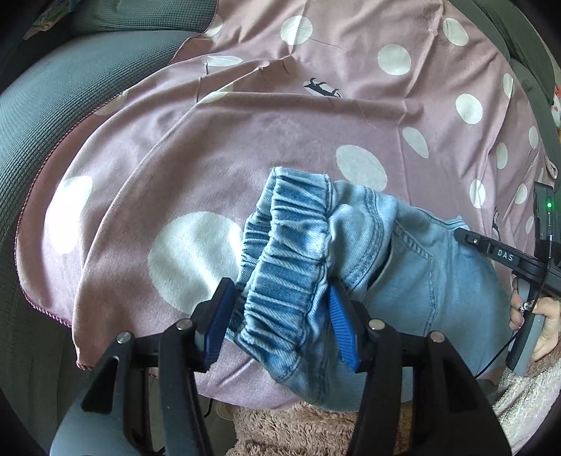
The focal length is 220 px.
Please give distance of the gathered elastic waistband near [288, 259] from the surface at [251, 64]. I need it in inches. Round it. Estimated: 10 inches.
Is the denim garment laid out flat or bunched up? Bunched up
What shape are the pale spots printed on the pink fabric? The pale spots are round.
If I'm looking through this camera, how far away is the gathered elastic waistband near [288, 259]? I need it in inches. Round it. The depth is 4 inches.
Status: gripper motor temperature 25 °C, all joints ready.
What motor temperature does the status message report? 25 °C
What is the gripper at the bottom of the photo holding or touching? It is touching a piece of blue denim clothing.
